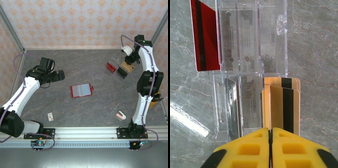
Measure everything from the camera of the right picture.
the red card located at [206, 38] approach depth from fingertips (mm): 114
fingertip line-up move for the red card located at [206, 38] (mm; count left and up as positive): [+83, +48]
